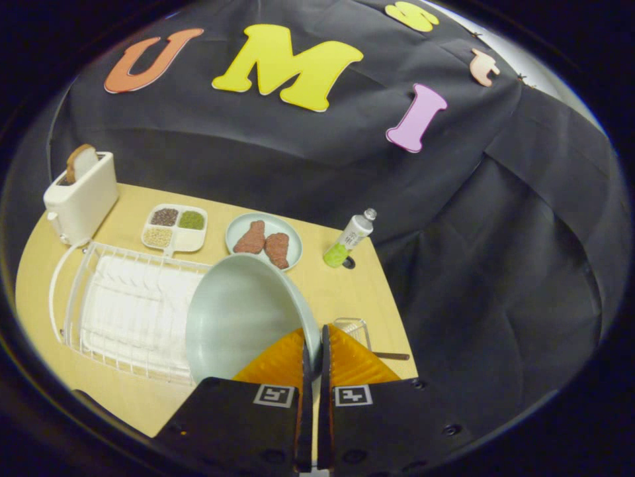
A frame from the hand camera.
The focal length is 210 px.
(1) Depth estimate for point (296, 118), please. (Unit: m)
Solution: 0.509 metres
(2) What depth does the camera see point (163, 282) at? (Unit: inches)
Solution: 13.4 inches
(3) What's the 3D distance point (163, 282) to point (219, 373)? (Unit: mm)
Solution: 279 millimetres
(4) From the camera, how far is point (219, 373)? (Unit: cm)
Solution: 16.5 centimetres
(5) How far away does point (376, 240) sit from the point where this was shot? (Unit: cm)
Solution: 94.0 centimetres
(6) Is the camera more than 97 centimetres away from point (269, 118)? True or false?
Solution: false
